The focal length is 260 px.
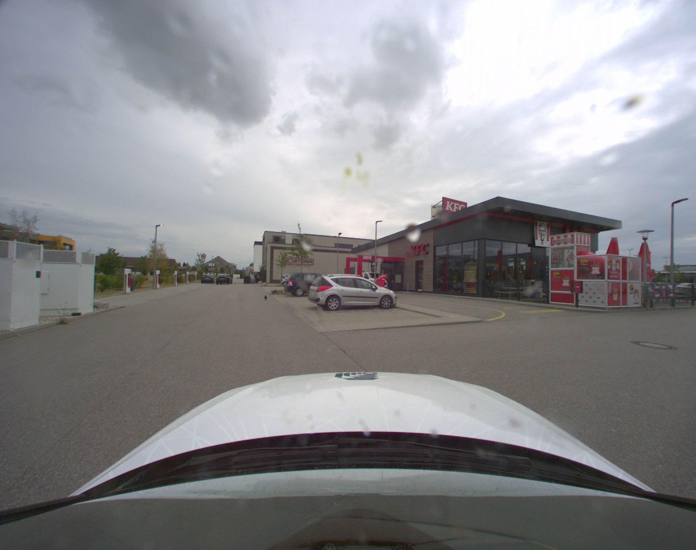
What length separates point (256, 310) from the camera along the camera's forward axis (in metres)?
10.6

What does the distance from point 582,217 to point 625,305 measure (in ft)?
34.3

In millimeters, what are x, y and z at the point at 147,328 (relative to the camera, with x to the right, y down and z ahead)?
(-5760, 1518, 7304)

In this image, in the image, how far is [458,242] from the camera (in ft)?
66.3

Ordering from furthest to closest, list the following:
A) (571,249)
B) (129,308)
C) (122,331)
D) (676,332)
1. (571,249)
2. (129,308)
3. (676,332)
4. (122,331)

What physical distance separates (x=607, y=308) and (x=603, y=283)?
1.15 m

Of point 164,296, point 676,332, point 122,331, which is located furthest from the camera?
point 164,296

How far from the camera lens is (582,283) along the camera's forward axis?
12579 millimetres

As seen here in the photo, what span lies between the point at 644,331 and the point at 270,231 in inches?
1898

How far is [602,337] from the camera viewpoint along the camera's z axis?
22.1 ft

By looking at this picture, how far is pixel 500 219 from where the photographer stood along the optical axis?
18697 mm

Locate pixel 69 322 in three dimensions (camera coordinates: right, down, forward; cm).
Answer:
(-895, 154, 822)

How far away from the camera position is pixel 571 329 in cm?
766

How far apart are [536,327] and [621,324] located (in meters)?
3.64

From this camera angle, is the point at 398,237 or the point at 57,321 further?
the point at 398,237

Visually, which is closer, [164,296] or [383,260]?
[164,296]

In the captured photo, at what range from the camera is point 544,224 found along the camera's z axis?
2036 cm

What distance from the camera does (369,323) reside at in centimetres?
782

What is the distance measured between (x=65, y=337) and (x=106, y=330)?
769 millimetres

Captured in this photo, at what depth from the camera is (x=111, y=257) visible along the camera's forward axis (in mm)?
46680

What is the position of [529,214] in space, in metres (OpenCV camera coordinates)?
(12.73, -4.18, 18.82)

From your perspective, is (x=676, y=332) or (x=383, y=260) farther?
(x=383, y=260)

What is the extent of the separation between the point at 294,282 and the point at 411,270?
41.8ft
